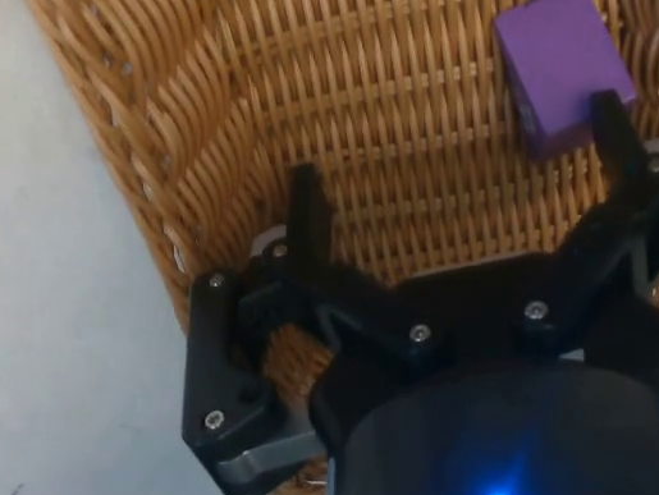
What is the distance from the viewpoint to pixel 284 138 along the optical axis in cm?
27.3

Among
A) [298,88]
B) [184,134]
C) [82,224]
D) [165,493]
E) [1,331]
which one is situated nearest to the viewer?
[184,134]

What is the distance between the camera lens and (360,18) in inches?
9.76

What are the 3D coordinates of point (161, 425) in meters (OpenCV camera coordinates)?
(-0.081, 0.086, 0.377)

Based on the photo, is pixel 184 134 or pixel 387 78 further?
pixel 387 78

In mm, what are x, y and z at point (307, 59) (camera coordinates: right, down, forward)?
(-7, -61, 256)

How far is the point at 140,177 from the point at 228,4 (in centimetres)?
6.3

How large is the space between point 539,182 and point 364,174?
0.064 m

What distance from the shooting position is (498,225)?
296mm

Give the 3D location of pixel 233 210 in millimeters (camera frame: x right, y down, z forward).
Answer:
(-33, -13, 264)

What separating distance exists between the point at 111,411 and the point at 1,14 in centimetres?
19.0

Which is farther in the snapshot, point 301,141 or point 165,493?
point 165,493

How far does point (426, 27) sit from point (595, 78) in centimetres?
5.5

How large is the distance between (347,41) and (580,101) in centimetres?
7.5

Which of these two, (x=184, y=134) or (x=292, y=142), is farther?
(x=292, y=142)

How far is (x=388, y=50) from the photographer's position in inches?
10.00

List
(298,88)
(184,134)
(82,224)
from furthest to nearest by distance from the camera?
(82,224) → (298,88) → (184,134)

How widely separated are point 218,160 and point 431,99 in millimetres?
75

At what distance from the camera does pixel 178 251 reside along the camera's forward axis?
24.1 centimetres

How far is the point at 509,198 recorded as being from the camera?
11.37 inches

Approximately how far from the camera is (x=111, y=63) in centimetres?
21.1

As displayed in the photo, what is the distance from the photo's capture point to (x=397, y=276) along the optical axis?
12.08 inches

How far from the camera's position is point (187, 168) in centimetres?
23.9
